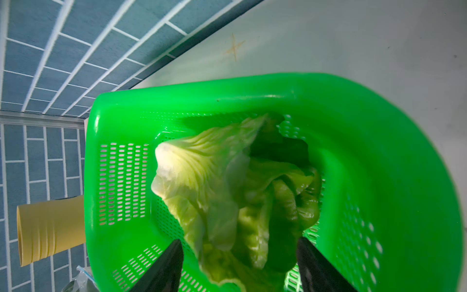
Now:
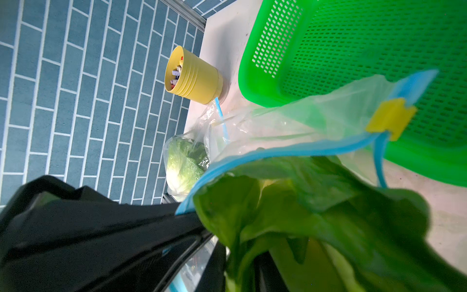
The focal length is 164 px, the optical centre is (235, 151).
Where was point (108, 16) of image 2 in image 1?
out of view
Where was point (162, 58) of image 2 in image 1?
[33, 184]
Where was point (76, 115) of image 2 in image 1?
out of view
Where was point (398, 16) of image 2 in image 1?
hidden
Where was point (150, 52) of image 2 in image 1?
[9, 187]
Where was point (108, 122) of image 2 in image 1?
out of view
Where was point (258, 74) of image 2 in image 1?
[116, 230]
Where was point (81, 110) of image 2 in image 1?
out of view
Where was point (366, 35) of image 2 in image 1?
hidden
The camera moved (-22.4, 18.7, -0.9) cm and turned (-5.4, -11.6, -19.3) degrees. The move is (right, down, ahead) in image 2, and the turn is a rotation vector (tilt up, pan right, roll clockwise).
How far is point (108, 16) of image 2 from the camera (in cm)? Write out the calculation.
In image 1: out of view, so can't triangulate
Depth by eye: about 52.1 cm
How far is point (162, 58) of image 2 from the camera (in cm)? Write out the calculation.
In image 1: (33, 184)
Lens distortion: small, but non-square pixels can throw off triangulation
Depth by eye: about 64.6 cm
